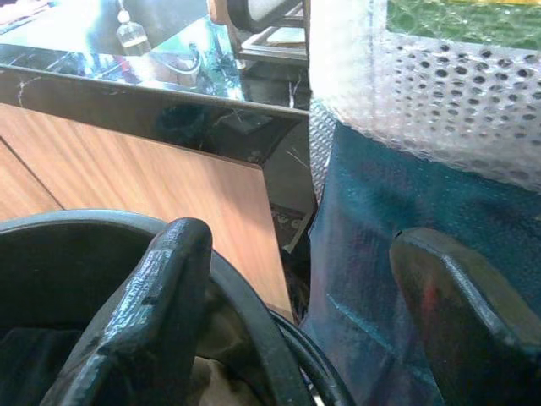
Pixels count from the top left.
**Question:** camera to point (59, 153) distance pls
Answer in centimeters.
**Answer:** about 80.2 cm

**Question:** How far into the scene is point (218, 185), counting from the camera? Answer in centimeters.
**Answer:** about 56.1 cm

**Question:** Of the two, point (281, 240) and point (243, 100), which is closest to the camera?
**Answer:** point (243, 100)

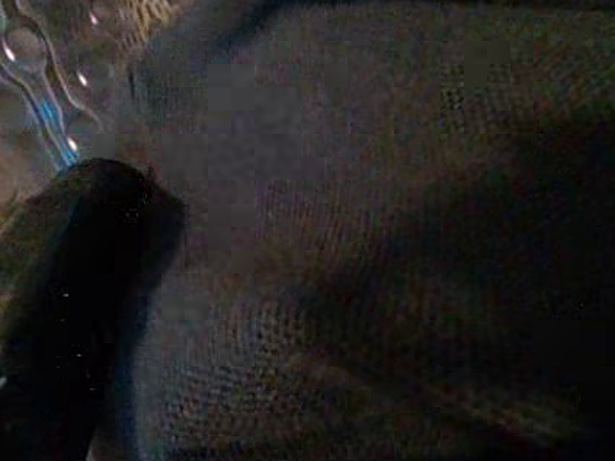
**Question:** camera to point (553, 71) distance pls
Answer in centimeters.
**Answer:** about 6.5 cm

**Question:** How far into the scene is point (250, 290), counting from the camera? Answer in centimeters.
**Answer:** about 6.5 cm

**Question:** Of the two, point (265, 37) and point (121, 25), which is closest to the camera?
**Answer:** point (265, 37)

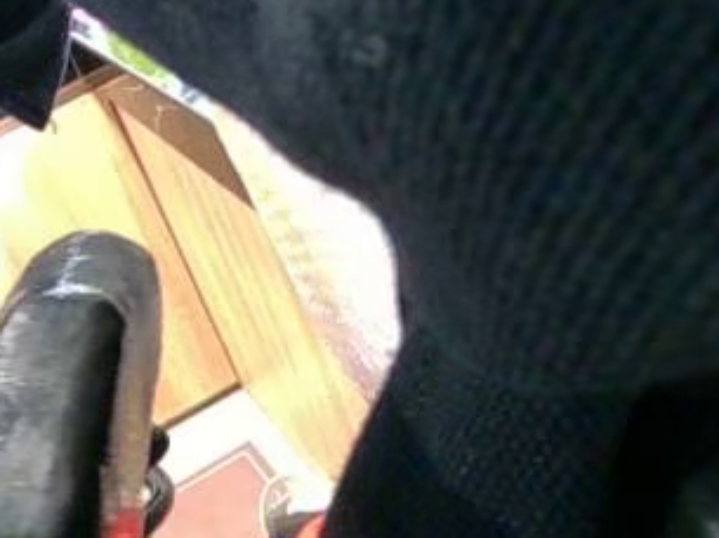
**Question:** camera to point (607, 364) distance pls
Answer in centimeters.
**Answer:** about 6.2 cm

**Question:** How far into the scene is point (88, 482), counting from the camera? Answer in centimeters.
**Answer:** about 5.9 cm

